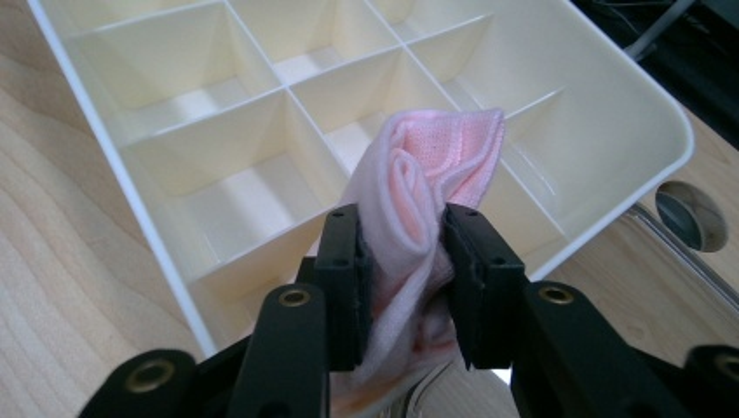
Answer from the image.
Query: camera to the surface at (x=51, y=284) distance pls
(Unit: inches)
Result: Looking through the camera, the surface at (x=51, y=284) is about 6.1 in away.
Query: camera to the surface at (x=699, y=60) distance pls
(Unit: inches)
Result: Looking through the camera, the surface at (x=699, y=60) is about 56.2 in away.
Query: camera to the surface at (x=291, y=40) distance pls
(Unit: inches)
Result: Looking through the camera, the surface at (x=291, y=40) is about 8.5 in away.
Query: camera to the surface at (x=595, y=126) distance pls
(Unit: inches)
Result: Looking through the camera, the surface at (x=595, y=126) is about 7.3 in away.
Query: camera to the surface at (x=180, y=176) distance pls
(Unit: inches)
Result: Looking through the camera, the surface at (x=180, y=176) is about 6.5 in away.
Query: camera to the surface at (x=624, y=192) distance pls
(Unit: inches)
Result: Looking through the camera, the surface at (x=624, y=192) is about 6.4 in away.
